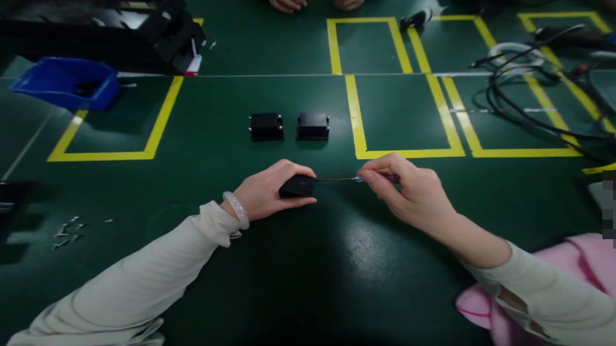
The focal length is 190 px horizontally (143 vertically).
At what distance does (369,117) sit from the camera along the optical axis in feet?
3.54

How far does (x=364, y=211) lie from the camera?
28.1cm

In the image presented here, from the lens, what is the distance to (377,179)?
0.18m

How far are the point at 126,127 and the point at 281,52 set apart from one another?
1.343 ft

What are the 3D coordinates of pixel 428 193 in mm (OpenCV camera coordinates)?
(111, 26, 170)

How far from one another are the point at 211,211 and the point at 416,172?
0.760ft

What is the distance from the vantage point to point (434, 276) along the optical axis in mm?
246

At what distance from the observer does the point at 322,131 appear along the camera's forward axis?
1.122 feet

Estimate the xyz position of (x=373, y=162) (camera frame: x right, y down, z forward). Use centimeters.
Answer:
(6.5, -1.4, 18.7)

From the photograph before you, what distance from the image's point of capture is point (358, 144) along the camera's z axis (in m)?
0.34

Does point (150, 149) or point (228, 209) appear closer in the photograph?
point (228, 209)

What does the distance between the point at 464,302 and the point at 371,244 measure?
13.1 centimetres

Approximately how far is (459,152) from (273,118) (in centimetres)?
33.1

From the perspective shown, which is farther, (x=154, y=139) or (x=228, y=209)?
(x=154, y=139)

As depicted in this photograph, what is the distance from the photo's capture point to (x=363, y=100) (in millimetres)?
1059

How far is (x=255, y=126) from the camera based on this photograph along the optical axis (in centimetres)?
32.4

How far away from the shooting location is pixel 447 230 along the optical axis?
0.18m

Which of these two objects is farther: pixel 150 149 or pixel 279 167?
pixel 150 149

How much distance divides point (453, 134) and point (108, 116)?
2.228ft

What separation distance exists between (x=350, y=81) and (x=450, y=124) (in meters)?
0.23

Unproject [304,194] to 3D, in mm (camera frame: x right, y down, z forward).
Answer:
(-4, 41, 262)
